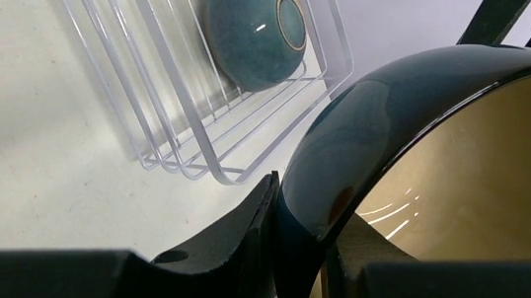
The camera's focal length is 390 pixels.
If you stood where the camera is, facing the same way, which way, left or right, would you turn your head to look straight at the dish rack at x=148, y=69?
left

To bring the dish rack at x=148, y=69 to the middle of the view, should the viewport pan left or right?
left

